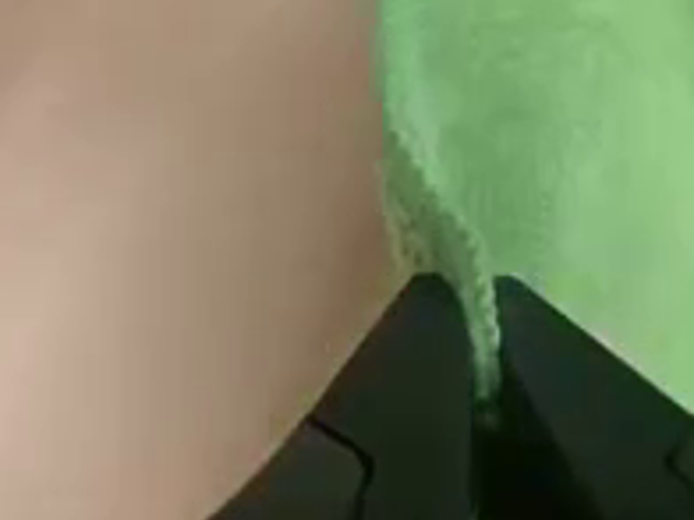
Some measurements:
camera-to-point at (x=168, y=419) distance: 13 in.
camera-to-point at (x=327, y=242) distance: 14 in.
camera-to-point at (x=525, y=313) distance: 4 in.
camera-to-point at (x=256, y=302) distance: 14 in.
camera-to-point at (x=433, y=472) distance: 3 in.
camera-to-point at (x=228, y=196) distance: 14 in.
camera-to-point at (x=253, y=93) distance: 14 in.
the point at (x=327, y=242)–the point at (x=256, y=302) distance: 1 in.
